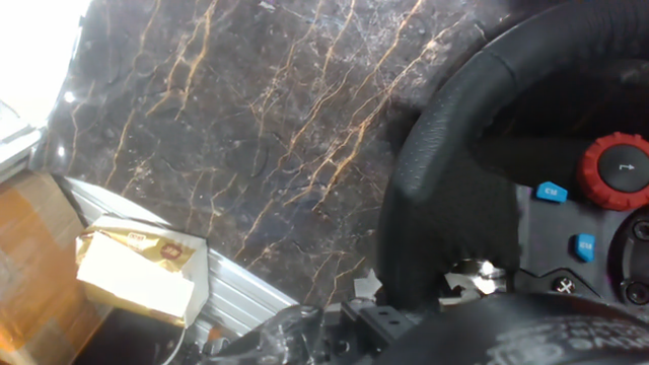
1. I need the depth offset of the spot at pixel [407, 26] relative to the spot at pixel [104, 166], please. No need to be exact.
About -13 cm
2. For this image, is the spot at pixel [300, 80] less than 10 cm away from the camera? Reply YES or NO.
NO
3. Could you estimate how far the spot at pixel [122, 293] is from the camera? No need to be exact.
About 45 cm
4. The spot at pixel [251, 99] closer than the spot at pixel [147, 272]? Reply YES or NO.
YES
